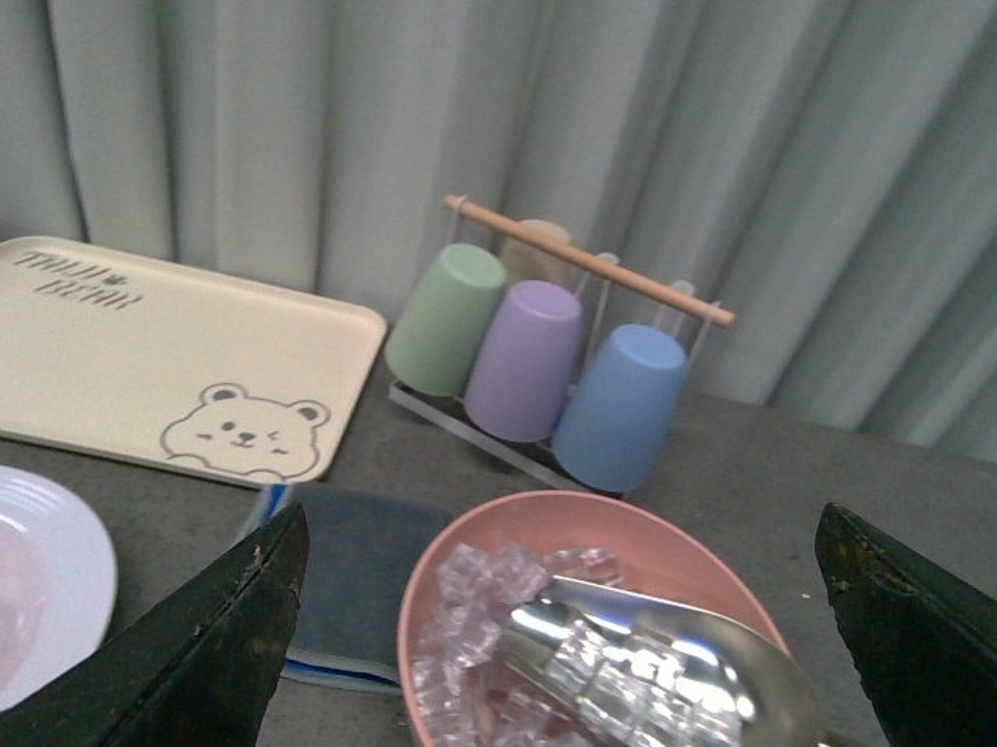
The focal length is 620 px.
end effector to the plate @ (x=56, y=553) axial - 17.7 cm
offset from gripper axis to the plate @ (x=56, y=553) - left 26.0 cm and down 19.0 cm
